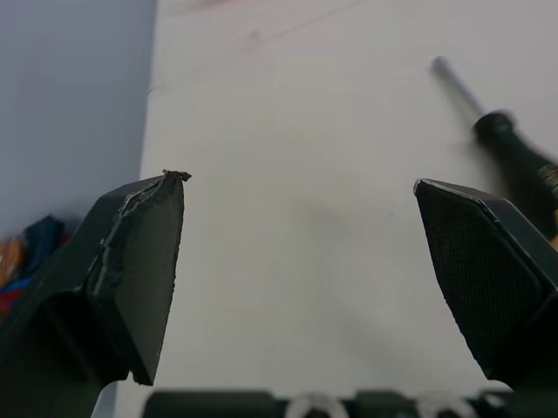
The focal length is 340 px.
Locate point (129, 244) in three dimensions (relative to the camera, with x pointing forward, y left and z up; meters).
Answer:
(0.061, 0.027, -0.006)

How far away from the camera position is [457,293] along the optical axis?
3.06 inches

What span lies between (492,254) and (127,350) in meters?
0.07

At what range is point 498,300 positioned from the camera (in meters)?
0.06

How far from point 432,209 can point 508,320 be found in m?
0.04

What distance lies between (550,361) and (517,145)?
183 millimetres

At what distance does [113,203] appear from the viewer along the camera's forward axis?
7.1 cm

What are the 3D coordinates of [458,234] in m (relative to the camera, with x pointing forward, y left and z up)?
(0.077, -0.041, -0.006)

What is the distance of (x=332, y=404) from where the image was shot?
5.3cm

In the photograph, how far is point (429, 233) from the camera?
93 millimetres

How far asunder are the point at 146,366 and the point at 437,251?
7.3cm

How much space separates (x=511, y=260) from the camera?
0.06 metres

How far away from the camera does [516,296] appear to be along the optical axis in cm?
6.0

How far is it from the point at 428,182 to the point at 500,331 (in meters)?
0.04

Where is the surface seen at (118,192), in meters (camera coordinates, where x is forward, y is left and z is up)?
(0.078, 0.037, 0.004)

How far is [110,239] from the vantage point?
6.0cm

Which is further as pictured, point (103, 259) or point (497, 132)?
point (497, 132)

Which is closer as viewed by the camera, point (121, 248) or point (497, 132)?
point (121, 248)

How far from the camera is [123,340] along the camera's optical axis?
2.36 inches
